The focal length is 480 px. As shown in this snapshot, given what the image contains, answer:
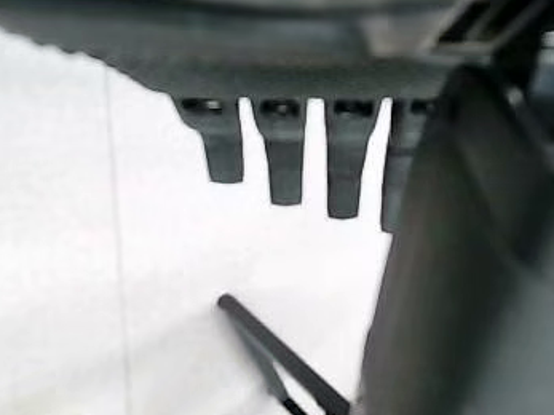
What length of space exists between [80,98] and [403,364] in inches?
24.81

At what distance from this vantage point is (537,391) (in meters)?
0.06

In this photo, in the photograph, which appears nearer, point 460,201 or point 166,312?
point 460,201

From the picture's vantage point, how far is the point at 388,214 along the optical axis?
0.13 m

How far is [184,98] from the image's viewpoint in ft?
0.34

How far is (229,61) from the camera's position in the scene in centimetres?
7.6

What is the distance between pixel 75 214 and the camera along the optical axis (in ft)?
2.15

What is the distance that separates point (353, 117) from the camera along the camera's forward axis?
10.7cm

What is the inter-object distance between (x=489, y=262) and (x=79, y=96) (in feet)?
2.10

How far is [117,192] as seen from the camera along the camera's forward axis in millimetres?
678

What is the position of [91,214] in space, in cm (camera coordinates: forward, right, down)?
(66.6, -24.7, 1.1)

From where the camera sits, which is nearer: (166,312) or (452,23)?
(452,23)

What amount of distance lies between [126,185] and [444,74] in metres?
0.65

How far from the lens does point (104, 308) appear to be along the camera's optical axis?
2.339ft

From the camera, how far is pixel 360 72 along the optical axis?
7.7 centimetres

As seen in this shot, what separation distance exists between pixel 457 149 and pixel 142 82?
5.6cm

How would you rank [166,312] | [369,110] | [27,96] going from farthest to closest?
[166,312], [27,96], [369,110]

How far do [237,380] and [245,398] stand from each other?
0.06 metres

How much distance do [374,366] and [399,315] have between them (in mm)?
12

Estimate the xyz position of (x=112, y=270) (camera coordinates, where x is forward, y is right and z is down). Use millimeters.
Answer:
(704, -235, 91)

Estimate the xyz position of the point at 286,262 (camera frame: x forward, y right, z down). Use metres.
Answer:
(0.897, 0.018, 0.103)

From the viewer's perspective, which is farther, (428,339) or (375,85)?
(375,85)

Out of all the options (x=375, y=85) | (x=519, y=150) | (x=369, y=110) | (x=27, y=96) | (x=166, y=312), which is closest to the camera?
(x=519, y=150)
